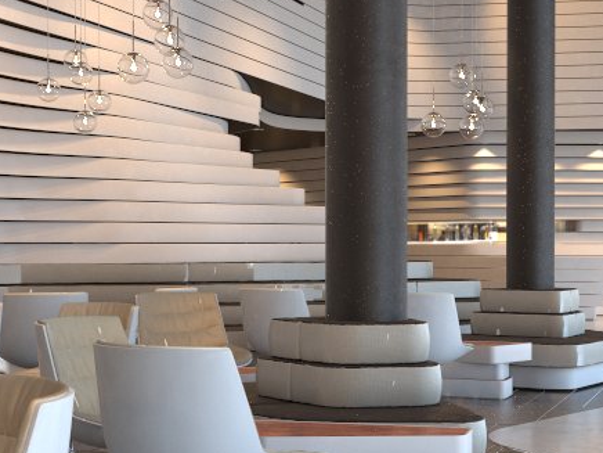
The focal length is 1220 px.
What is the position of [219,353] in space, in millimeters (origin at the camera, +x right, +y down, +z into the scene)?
(-235, 363, 3461)

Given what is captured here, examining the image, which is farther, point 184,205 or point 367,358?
point 184,205

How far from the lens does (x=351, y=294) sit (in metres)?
5.45

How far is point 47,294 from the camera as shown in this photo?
7570mm

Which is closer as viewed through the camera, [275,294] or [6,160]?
[275,294]

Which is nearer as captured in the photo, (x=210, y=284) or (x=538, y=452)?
(x=538, y=452)

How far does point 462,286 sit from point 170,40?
18.6 ft

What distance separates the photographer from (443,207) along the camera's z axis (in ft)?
60.9

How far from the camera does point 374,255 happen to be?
214 inches

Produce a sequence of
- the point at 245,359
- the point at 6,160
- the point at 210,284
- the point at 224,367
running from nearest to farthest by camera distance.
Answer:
the point at 224,367 < the point at 245,359 < the point at 6,160 < the point at 210,284

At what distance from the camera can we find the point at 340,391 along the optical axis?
519cm

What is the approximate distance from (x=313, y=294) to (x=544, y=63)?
285cm

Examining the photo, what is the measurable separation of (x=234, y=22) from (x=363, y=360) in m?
7.99

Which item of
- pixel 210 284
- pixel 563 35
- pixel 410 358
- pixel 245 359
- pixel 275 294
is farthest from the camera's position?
pixel 563 35

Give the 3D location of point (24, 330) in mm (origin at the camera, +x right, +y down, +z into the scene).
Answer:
(-1735, 649, 7565)

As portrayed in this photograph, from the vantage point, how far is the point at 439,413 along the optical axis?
5069mm

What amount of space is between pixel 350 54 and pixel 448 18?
1250cm

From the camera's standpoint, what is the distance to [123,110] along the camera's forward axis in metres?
10.5

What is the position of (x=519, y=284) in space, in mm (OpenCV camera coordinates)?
(1708, 458, 9612)

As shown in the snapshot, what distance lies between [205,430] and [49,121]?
676cm

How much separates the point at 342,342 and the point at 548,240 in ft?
15.5

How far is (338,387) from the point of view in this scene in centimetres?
519

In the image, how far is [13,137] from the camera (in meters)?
9.63
